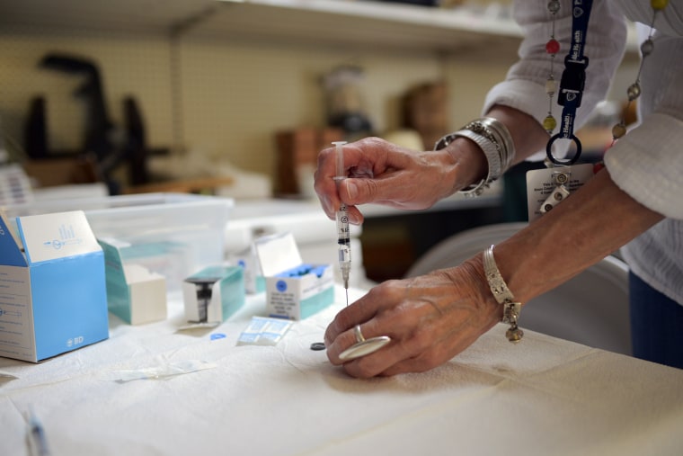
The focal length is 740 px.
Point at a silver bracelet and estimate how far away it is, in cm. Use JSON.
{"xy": [502, 296], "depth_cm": 52.0}
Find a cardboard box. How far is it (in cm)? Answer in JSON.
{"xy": [292, 279], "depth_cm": 65.0}
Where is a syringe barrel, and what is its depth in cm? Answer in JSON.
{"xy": [343, 236], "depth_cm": 61.6}
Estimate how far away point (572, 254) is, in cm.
51.1
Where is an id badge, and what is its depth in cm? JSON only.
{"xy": [554, 186], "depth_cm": 57.7}
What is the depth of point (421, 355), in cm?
51.1
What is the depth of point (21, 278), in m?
0.554
